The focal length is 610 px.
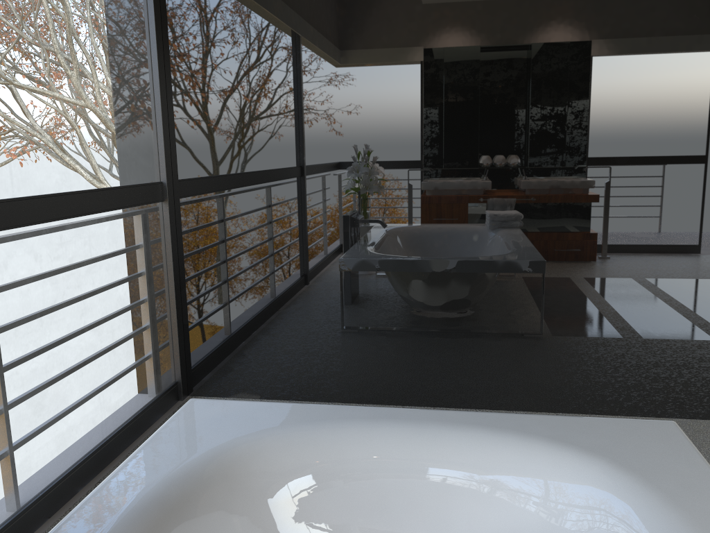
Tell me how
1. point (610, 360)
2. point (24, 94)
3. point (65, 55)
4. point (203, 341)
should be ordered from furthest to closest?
point (65, 55) → point (24, 94) → point (203, 341) → point (610, 360)

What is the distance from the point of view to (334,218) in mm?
2834

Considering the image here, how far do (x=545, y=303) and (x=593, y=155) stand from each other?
2.21ft

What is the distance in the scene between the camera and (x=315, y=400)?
301 cm

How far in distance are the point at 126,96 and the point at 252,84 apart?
402 cm

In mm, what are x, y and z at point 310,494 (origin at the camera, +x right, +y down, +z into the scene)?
(-110, 575, 1511)

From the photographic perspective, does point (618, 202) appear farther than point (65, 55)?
No

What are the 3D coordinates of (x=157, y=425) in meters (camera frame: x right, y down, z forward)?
(-0.89, 0.75, 2.79)

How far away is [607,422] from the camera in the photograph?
158cm

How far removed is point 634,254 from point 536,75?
2.86 ft

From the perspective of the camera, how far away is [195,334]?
3.05m

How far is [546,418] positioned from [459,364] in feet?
4.09

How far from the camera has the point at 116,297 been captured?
4.11m

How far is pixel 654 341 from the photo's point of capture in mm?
2702

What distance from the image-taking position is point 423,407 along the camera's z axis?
9.57ft

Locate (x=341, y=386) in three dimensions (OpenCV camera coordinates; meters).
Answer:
(-0.07, 0.61, 2.98)

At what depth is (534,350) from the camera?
2794mm

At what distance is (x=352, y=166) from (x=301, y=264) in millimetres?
516

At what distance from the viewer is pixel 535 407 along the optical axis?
9.32ft

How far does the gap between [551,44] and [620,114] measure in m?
0.41

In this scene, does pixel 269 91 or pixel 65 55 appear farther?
pixel 65 55

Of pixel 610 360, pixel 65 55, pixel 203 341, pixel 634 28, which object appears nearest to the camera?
pixel 634 28

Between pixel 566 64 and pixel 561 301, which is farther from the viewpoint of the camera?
pixel 561 301
